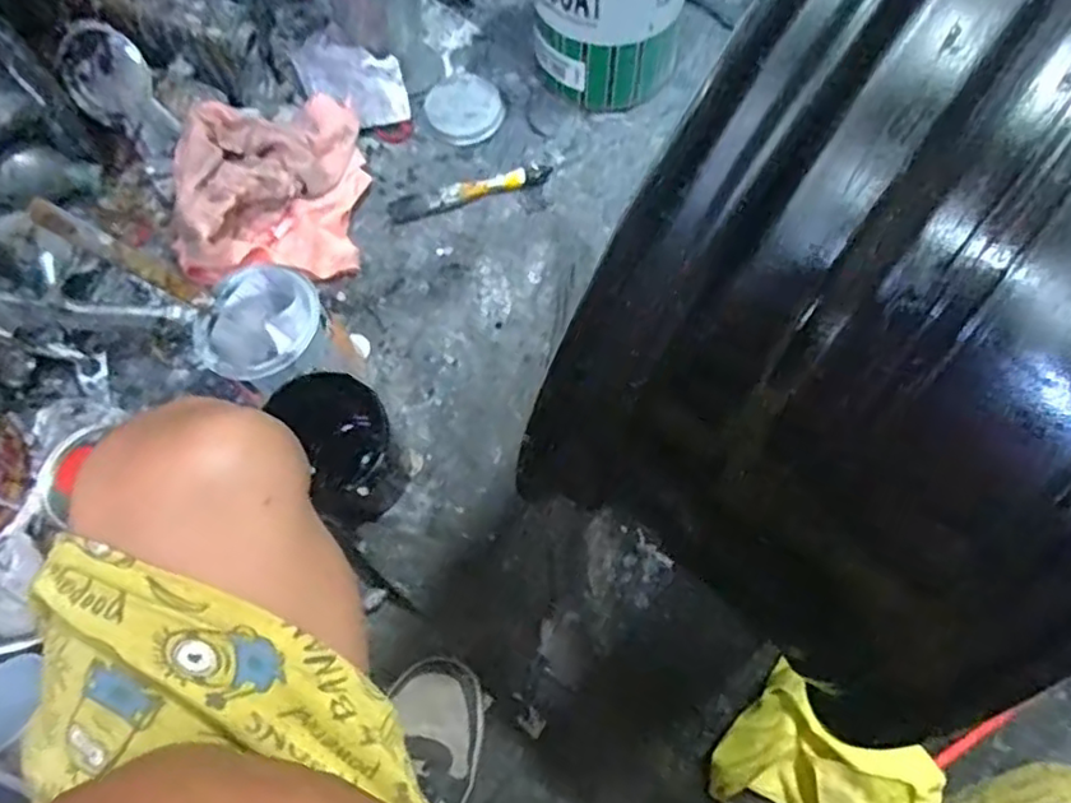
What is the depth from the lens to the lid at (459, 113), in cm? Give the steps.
Edges: (422, 109), (505, 109)
Real span parallel to the image plane ≈ 9.3 cm
Span in the image = 505 - 422 = 83 px
Focal length ≈ 750 px
Distance = focal length × real span / span in the image = 750 × 9.3 / 83 = 84.0 cm
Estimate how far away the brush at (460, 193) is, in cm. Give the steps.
Edges: (388, 211), (554, 170)
Real span parallel to the image plane ≈ 18.4 cm
Span in the image = √((554 - 388)² + (211 - 170)²) = 171 px
Distance = focal length × real span / span in the image = 750 × 18.4 / 171 = 80.7 cm
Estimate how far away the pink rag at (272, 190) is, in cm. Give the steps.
Edges: (173, 182), (372, 182)
Real span parallel to the image plane ≈ 20.2 cm
Span in the image = 372 - 173 = 199 px
Distance = focal length × real span / span in the image = 750 × 20.2 / 199 = 76.1 cm
